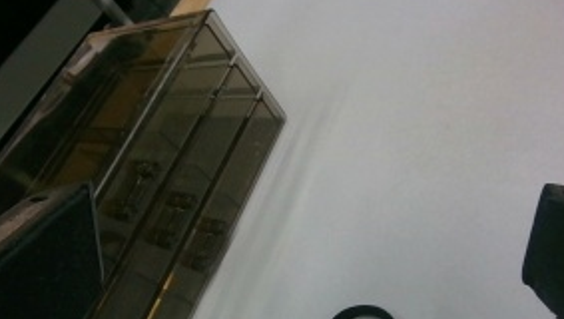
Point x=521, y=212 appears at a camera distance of 218 millimetres.
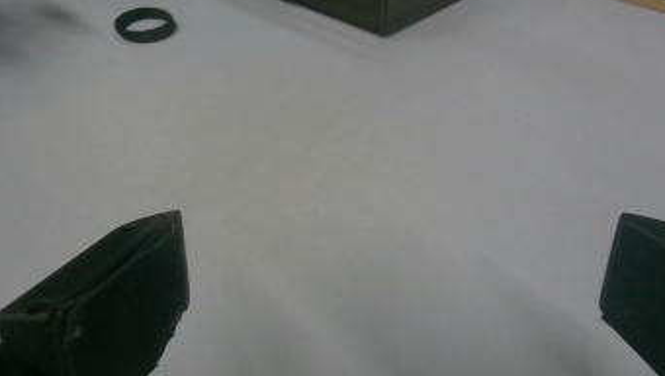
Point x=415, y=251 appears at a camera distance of 170 millimetres.
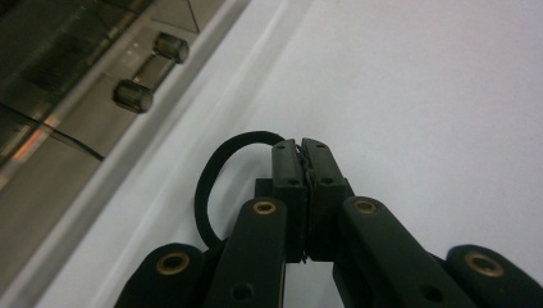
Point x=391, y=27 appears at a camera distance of 165 millimetres.
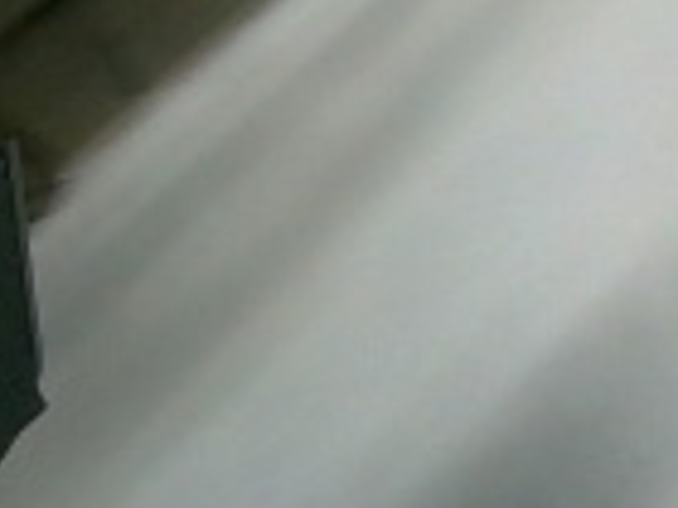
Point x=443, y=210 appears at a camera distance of 165 millimetres.
